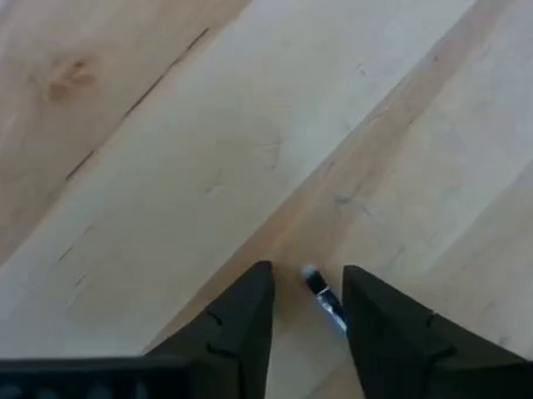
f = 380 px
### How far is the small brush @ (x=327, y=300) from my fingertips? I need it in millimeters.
8

